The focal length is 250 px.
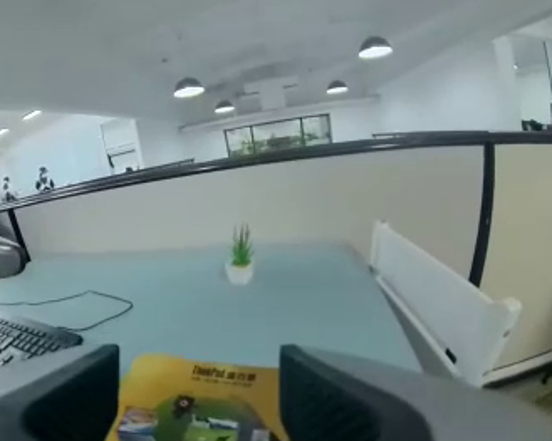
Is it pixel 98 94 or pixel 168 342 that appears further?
pixel 98 94

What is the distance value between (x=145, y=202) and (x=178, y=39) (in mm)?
4320

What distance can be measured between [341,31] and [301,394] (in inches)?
236.99

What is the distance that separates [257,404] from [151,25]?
455.5 cm

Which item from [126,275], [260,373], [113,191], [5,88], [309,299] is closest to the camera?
[260,373]

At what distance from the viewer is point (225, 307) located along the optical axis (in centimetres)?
46.7

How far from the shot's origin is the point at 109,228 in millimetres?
750

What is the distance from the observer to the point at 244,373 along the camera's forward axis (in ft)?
1.038

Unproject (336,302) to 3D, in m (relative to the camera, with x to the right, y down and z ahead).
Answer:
(0.116, 0.151, 0.475)

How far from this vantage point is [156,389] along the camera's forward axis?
10.74 inches

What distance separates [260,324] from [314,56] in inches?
251.38

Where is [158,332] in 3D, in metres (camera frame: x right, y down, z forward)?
(-0.197, 0.204, 0.388)

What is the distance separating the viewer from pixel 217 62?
4692 mm

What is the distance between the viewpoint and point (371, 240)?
752 millimetres

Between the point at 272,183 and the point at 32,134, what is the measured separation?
6.986 m

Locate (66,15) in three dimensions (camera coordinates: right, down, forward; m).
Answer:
(-2.482, -2.778, 1.949)

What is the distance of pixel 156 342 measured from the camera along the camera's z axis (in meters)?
0.364

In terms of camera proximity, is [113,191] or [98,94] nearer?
[113,191]

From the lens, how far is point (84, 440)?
0.161ft

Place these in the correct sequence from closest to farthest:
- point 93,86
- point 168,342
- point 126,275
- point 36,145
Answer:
point 168,342 < point 126,275 < point 93,86 < point 36,145

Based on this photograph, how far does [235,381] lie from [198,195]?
0.543 m

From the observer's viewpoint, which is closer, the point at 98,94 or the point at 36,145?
the point at 98,94

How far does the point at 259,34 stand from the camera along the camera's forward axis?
162.62 inches
